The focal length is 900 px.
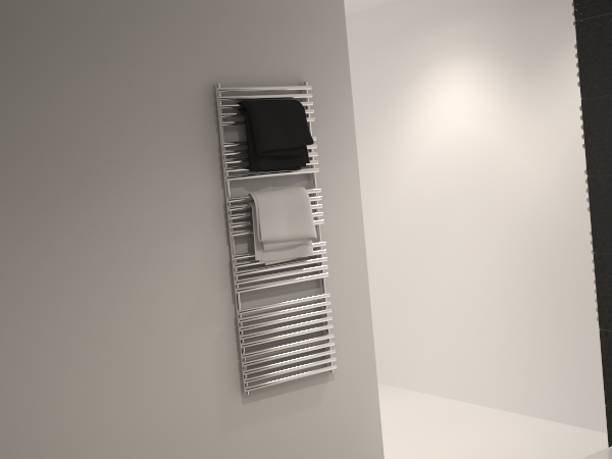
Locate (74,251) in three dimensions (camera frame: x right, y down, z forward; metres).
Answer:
(-0.86, 0.08, 3.36)

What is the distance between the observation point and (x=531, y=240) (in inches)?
198

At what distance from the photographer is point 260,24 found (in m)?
3.83

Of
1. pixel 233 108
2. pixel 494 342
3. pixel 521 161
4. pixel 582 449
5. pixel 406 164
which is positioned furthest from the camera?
pixel 406 164

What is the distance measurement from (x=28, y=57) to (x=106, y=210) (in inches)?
24.7

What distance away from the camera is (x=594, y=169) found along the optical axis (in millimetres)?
3228

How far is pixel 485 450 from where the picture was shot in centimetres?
469

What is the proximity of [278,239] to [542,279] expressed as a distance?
191cm

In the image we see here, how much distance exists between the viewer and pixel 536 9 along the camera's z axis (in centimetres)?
482

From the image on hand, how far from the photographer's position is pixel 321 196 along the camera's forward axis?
4.02 metres

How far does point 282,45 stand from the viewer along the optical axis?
153 inches

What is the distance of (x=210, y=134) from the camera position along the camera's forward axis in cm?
369

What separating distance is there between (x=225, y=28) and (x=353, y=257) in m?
1.18

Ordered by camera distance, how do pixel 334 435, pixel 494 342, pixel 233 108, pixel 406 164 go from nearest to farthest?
pixel 233 108 < pixel 334 435 < pixel 494 342 < pixel 406 164

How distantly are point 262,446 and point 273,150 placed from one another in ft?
4.09

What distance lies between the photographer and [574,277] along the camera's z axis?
4828mm

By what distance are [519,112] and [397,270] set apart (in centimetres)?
148

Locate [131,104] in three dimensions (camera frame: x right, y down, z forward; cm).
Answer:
(-68, -48, 349)

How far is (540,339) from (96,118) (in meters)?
2.87

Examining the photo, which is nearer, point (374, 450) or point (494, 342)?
point (374, 450)

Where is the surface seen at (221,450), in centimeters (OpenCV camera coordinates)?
(-34, 90, 373)
